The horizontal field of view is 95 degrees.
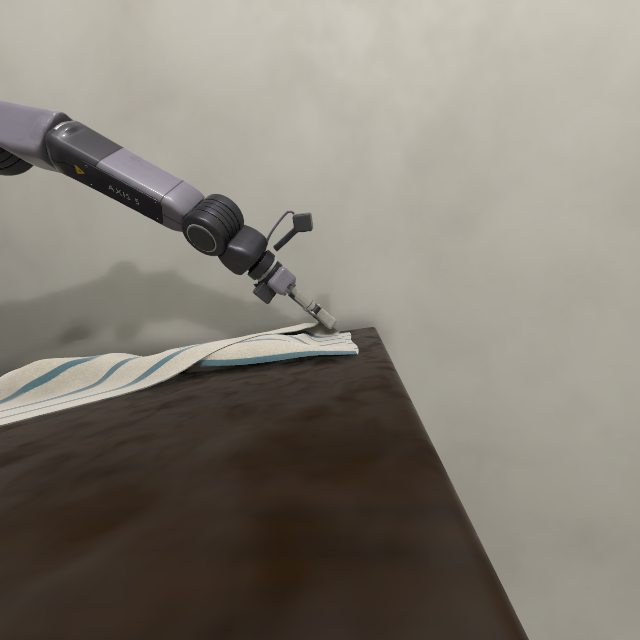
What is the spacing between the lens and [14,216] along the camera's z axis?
1.999 ft

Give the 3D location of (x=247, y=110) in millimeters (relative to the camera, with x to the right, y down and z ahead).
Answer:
(-132, -380, 525)

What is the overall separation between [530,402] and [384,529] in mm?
559

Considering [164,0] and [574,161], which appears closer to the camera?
[574,161]

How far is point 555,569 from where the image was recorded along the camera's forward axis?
1.690ft

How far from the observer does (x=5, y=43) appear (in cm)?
58.1

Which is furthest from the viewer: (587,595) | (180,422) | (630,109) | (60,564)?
(587,595)

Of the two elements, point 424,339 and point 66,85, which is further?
point 66,85

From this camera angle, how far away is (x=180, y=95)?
540 mm

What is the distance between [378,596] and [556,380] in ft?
1.924

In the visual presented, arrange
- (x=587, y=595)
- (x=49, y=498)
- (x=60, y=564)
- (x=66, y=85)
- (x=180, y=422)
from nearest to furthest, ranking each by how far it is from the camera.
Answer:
(x=60, y=564)
(x=49, y=498)
(x=180, y=422)
(x=587, y=595)
(x=66, y=85)

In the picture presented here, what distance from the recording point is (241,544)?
7.2 cm

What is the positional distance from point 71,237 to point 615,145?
0.987 m

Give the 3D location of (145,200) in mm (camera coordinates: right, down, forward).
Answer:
(-207, -141, 343)

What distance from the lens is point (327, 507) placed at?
8.0 centimetres

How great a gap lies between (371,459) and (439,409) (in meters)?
0.478

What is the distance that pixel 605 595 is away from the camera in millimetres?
507

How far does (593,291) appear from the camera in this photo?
472 millimetres

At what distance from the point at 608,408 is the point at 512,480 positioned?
0.198 metres

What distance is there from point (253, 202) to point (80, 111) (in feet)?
1.310

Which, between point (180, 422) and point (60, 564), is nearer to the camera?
point (60, 564)

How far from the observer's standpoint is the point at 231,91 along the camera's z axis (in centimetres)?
52.6

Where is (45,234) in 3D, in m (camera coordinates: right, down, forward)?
(-0.571, -0.178, 0.603)
